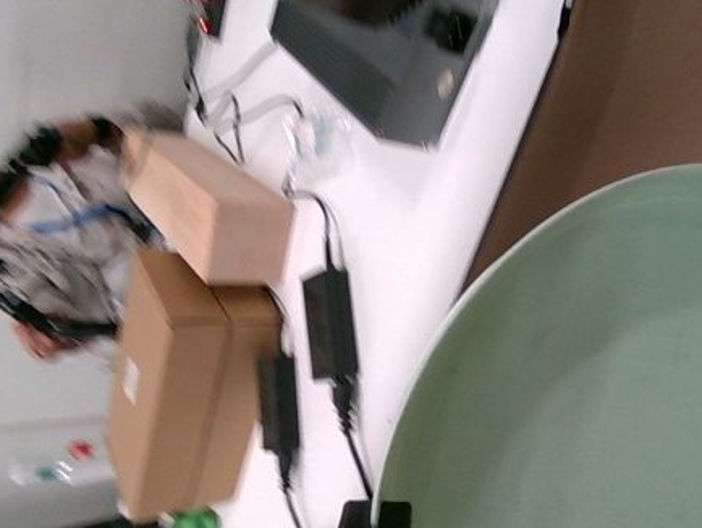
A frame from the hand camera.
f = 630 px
Question: How far away does the spot at pixel (364, 20) sit from the point where this was shot?
(A) 47.1 cm (B) 88.3 cm
Answer: (A) 47.1 cm

Question: How far away does the spot at pixel (489, 339) sit from the point where this was shot?
(A) 6.9 cm (B) 71.7 cm (C) 15.0 cm (D) 32.8 cm
Answer: (C) 15.0 cm

Question: How far away does the spot at pixel (442, 242) sit from the point where this was shot?
(A) 48.2 cm (B) 91.7 cm (C) 174.3 cm
Answer: (A) 48.2 cm

